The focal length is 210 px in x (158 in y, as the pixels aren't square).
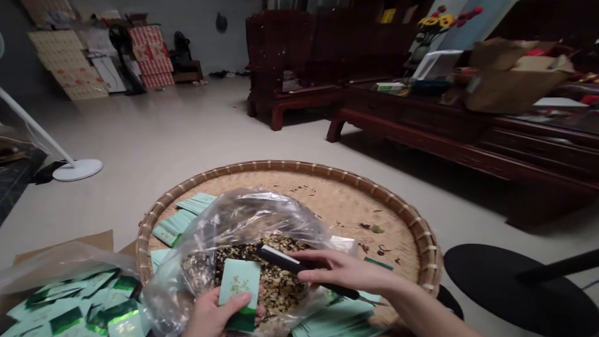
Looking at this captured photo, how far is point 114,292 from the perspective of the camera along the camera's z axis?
33.7cm

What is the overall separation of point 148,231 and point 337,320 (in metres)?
0.47

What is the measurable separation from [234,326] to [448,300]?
42.5cm

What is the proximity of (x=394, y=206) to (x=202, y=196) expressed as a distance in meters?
0.56

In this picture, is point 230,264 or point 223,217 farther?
point 223,217

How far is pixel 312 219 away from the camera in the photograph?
1.486 feet

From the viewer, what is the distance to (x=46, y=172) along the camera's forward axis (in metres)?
1.16

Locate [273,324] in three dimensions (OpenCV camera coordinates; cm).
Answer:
(-3.5, 33.2, 30.1)

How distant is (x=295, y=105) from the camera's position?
6.915 ft

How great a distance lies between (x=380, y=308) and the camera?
1.243 ft

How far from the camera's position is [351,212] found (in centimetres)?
65.2

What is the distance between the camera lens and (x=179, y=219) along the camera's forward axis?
0.49 m

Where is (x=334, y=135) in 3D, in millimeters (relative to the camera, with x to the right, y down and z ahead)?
(259, -356, 1985)

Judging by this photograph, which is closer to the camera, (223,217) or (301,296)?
(301,296)

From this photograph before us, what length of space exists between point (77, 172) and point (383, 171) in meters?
2.35

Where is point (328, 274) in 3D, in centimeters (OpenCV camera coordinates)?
(3.9, 18.8, 28.2)

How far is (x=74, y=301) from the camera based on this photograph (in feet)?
0.98

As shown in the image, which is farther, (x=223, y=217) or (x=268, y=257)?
(x=223, y=217)

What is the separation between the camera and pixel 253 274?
0.28 metres

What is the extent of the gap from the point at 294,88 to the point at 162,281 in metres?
2.11

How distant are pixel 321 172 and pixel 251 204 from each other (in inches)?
13.33
